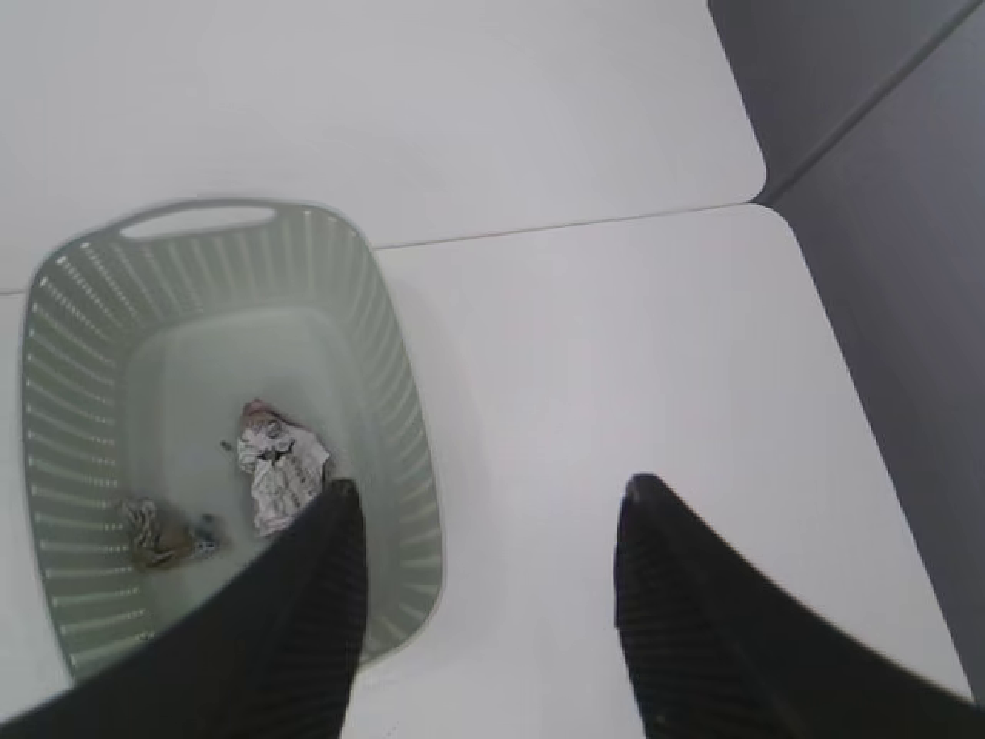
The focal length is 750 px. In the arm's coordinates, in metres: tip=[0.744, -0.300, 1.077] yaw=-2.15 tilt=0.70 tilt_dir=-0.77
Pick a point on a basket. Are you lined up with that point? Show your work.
Basket: at (400, 461)
Going straight down, the gripper lands at: (397, 528)
Error right in the picture ~ 0.000 m
Error up in the picture ~ 0.032 m
Picture right, in the arm's axes = (cos(yaw), sin(yaw)) = (cos(-2.15), sin(-2.15)) = (-0.547, -0.837)
Picture up, in the arm's axes = (-sin(yaw), cos(yaw)) = (0.837, -0.547)
Move = error right * picture right + error up * picture up = 0.000 * (-0.547, -0.837) + 0.032 * (0.837, -0.547) = (0.027, -0.018) m
Goal = tip + move = (0.744, -0.300) + (0.027, -0.018) = (0.771, -0.318) m
Distance to move = sqrt(0.027**2 + (-0.018)**2) = 0.032 m
Lined up (within 0.02 m)? 0.032 >= 0.02, so no
